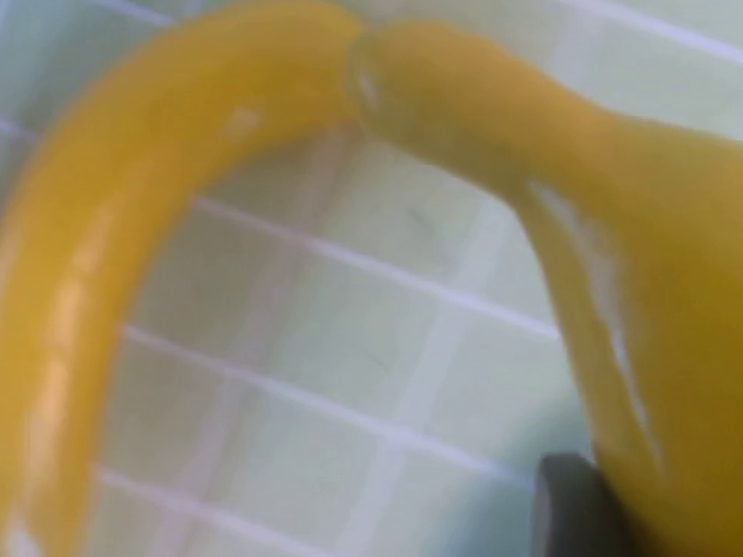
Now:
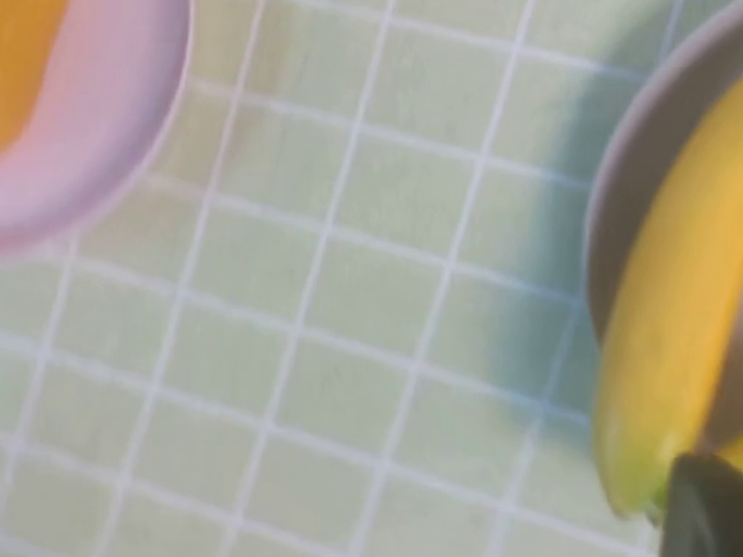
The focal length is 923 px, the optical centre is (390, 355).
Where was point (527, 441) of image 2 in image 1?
out of view
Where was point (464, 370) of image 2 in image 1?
out of view
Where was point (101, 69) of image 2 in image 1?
out of view
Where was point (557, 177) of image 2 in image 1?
out of view
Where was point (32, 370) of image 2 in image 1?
out of view
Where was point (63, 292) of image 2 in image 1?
out of view
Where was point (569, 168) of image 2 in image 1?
out of view
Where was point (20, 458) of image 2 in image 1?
out of view
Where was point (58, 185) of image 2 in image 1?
out of view
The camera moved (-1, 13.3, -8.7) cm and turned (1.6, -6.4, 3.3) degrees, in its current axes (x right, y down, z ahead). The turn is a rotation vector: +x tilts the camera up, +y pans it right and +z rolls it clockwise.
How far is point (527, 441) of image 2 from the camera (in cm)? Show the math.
In image 1: out of view, so can't triangulate
Depth ~ 33.8 cm
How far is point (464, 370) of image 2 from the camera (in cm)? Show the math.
In image 1: out of view, so can't triangulate
Depth ~ 34.2 cm
